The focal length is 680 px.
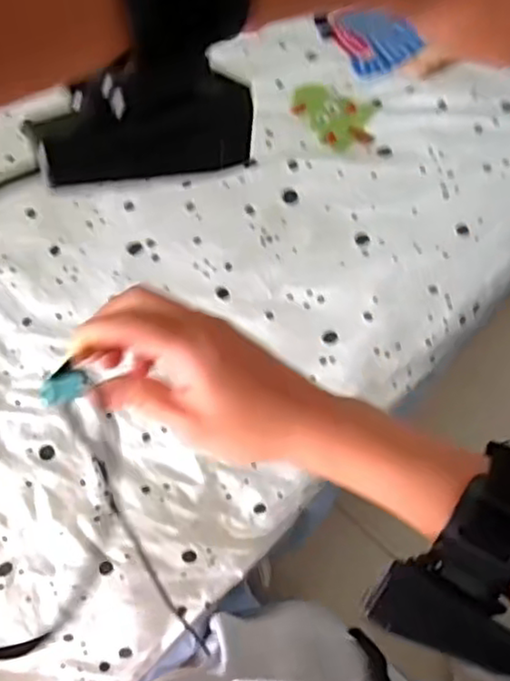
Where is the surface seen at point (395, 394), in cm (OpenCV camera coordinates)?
(17.8, 7.1, 88.4)

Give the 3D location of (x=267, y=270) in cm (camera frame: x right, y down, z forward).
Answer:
(1.5, -9.1, 90.9)

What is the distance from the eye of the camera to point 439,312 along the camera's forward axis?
2.947ft

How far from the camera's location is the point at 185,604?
0.77 metres

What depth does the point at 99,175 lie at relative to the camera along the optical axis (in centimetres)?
21.5

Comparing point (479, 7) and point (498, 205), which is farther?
point (498, 205)

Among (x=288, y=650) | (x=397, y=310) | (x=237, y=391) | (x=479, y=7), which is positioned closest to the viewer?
(x=479, y=7)

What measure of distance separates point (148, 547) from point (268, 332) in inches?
12.17

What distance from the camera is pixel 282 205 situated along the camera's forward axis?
950 mm

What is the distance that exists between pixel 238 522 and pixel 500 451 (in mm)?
512

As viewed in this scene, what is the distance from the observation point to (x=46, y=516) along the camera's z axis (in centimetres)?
77.4

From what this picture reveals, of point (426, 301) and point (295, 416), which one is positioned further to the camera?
point (426, 301)

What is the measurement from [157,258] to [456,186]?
1.366ft

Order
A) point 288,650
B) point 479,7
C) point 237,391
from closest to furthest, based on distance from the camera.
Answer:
point 479,7 → point 237,391 → point 288,650

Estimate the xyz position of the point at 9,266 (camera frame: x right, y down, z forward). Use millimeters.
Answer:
(-331, -99, 903)

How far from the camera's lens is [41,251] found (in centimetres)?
91.4

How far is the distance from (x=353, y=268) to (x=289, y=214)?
11.6 centimetres

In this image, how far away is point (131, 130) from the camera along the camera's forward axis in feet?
0.71

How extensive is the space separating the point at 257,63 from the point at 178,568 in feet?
2.42

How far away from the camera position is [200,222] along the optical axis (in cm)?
93.2

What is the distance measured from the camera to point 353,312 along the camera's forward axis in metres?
0.89

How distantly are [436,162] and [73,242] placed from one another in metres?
0.51
